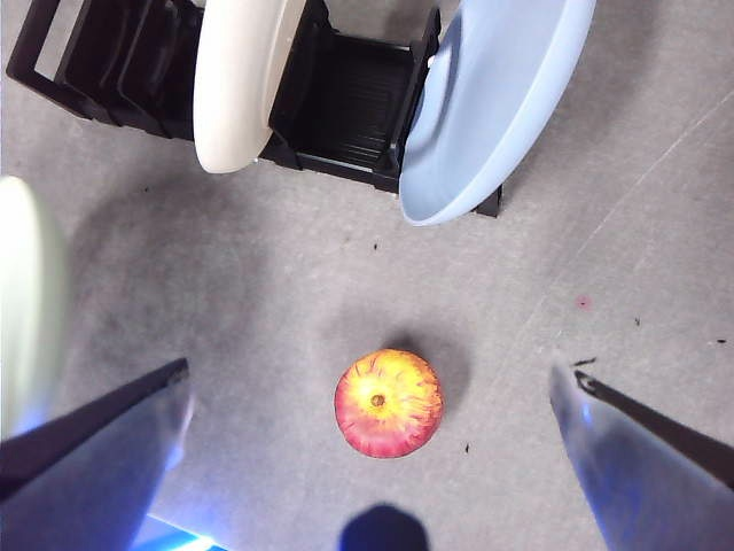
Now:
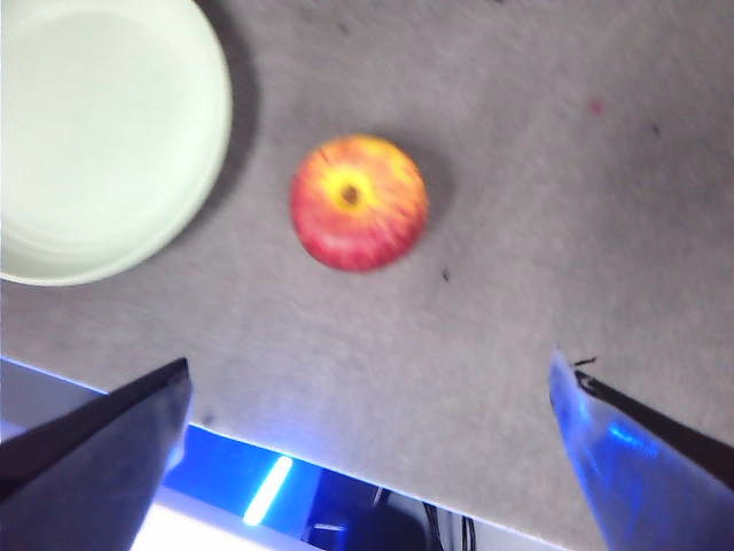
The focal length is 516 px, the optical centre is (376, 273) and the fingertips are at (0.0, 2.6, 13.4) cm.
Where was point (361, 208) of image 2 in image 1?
[385, 412]
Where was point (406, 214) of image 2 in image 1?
[420, 417]
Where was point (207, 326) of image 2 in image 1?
[279, 487]
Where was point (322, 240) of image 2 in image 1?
[357, 437]
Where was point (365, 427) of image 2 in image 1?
out of view
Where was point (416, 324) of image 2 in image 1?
[444, 491]
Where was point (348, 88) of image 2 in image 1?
[379, 293]
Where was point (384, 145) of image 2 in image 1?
[404, 357]
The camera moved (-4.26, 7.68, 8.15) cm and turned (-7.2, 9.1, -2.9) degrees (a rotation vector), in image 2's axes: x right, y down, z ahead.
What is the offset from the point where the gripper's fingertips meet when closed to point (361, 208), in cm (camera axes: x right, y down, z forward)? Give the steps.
Match in image 1: (385, 412)
Lens distortion: small
With the camera's turn undone = (385, 412) rotated by (7.2, -9.1, 2.9) degrees = (298, 344)
Disparity in y = 344 - 208 = 136 px
Pixels from centre = 344 - 273 = 71 px
Depth = (focal length * move down - pixels from centre * move ahead) / disparity = (516 * 7.68 - 71 * 8.15) / 136 = (3962.88 - 578.65) / 136 = 3384.23 / 136 = 24.9 cm
Right of the camera = (x - centre x) * depth / focal length = (361 - 376) * 24.9 / 516 = -0.7 cm
Down from the camera = (y - centre y) * depth / focal length = (208 - 273) * 24.9 / 516 = -3.1 cm
From the fingertips = (right, down, depth) - fingertips = (-0.7, -3.1, 24.9) - (0.0, 2.6, 13.4) = (-0.7, -5.7, 11.5) cm
Is that point where the fingertips would close? no
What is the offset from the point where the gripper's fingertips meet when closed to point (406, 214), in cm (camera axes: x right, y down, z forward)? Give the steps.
Match in image 1: (420, 417)
Lens distortion: small
With the camera's turn undone = (420, 417) rotated by (7.2, -9.1, 2.9) degrees = (332, 349)
Disparity in y = 349 - 214 = 135 px
Pixels from centre = 349 - 273 = 76 px
Depth = (focal length * move down - pixels from centre * move ahead) / disparity = (516 * 7.68 - 76 * 8.15) / 135 = (3962.88 - 619.4) / 135 = 3343.48 / 135 = 24.8 cm
Right of the camera = (x - centre x) * depth / focal length = (406 - 376) * 24.8 / 516 = 1.4 cm
Down from the camera = (y - centre y) * depth / focal length = (214 - 273) * 24.8 / 516 = -2.8 cm
From the fingertips = (right, down, depth) - fingertips = (1.4, -2.8, 24.8) - (0.0, 2.6, 13.4) = (1.4, -5.4, 11.4) cm
Is that point where the fingertips would close? no
